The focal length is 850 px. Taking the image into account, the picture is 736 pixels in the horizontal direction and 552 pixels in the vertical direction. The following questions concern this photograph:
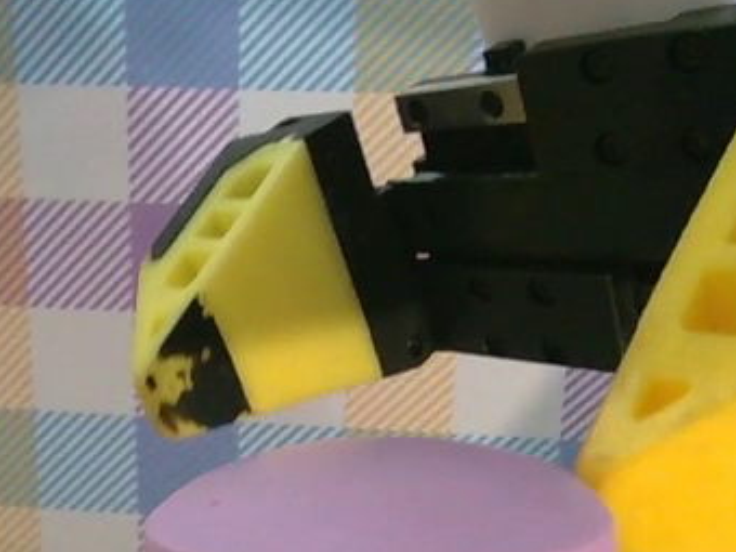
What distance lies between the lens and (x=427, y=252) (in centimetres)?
20.1

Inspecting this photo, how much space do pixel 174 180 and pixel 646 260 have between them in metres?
0.564

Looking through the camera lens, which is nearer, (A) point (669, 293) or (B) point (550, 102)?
(A) point (669, 293)

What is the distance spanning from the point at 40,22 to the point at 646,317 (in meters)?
0.672

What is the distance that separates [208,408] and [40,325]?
0.597 metres

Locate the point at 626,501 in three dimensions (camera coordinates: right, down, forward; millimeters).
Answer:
(27, 24, 87)

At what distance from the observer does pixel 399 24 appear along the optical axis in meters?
0.654

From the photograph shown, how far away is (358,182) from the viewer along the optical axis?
189 millimetres

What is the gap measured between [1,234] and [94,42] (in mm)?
171

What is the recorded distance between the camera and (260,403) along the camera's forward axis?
16.8 cm

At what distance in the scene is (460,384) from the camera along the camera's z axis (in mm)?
679

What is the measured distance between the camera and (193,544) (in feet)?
0.195

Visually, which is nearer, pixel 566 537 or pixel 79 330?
pixel 566 537

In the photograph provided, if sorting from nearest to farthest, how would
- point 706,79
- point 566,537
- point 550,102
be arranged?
1. point 566,537
2. point 706,79
3. point 550,102

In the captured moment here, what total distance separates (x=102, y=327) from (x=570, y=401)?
1.263 ft

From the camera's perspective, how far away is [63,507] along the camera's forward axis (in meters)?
0.719

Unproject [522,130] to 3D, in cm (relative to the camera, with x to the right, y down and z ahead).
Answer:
(3.2, -2.9, 17.9)

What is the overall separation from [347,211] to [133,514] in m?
0.604

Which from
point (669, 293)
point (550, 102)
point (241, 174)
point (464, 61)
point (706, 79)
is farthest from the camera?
point (464, 61)

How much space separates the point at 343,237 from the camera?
18.5 centimetres

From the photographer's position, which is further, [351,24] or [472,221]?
[351,24]

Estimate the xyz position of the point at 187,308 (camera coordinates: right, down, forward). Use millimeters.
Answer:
(-33, 6, 155)

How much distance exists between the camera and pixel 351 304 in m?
0.187
